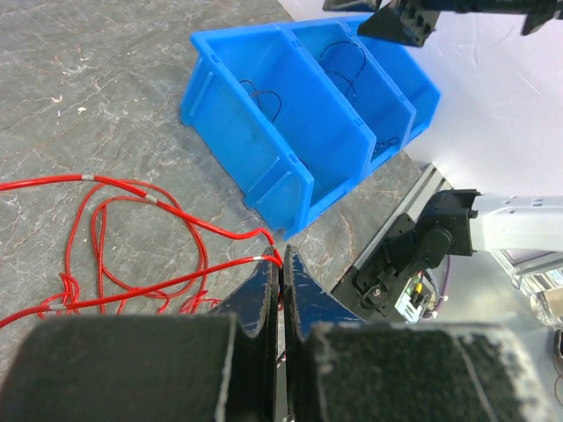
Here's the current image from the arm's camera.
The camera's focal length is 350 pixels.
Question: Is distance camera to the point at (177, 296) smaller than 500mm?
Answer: Yes.

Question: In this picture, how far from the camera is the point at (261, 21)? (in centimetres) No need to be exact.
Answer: 65

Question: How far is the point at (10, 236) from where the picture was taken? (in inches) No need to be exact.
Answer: 12

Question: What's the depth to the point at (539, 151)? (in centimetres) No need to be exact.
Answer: 62

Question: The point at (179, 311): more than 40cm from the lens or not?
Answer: No.

